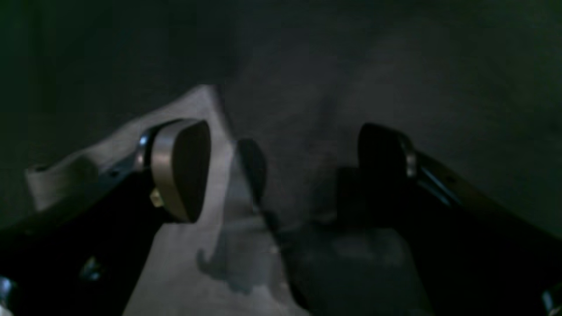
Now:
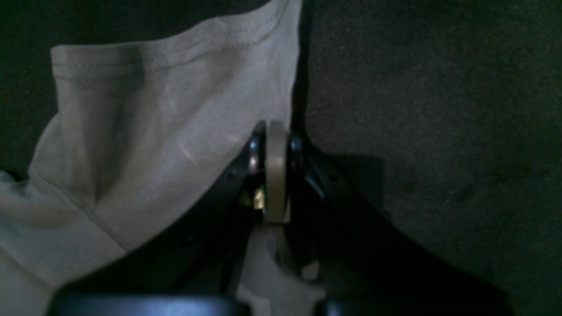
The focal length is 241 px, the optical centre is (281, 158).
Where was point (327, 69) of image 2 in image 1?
[233, 131]
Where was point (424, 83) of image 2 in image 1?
[308, 128]
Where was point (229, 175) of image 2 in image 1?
on the gripper
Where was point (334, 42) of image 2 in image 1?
[234, 109]
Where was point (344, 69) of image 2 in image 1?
[246, 129]
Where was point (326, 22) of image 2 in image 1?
[225, 95]
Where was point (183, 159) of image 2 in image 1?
hidden
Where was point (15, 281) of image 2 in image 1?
out of view
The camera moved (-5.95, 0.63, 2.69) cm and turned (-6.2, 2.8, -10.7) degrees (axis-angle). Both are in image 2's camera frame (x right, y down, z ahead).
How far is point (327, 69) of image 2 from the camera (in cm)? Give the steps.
Same point in image 1: (233, 131)
Lens distortion: small
With the camera's turn undone = (233, 131) rotated by (6.2, -2.8, 10.7) degrees = (228, 94)
Disparity in x = 228 − 327 = -99 px
Pixels from centre = 228 − 281 = -53 px
Depth = (focal length × move right − pixels from centre × move ahead) / disparity = (241 × (-5.95) − (-53) × 2.69) / (-99) = (-1433.95 − (-142.57)) / (-99) = -1291.38 / (-99) = 13.0 cm
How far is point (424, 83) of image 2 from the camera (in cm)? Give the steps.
Same point in image 1: (308, 128)
Lens distortion: small
With the camera's turn undone = (308, 128) rotated by (6.2, -2.8, 10.7) degrees = (304, 106)
Disparity in x = 304 − 424 = -120 px
Pixels from centre = 304 − 281 = 23 px
Depth = (focal length × move right − pixels from centre × move ahead) / disparity = (241 × (-5.95) − 23 × 2.69) / (-120) = (-1433.95 − 61.87) / (-120) = -1495.82 / (-120) = 12.5 cm
